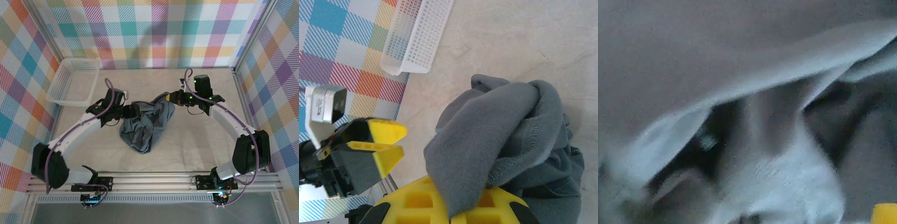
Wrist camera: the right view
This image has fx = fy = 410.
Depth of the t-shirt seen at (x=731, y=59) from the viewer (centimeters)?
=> 14.9 centimeters
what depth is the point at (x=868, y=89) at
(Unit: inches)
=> 8.5 inches
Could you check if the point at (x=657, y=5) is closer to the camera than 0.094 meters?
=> nope
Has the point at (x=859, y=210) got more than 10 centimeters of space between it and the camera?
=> yep
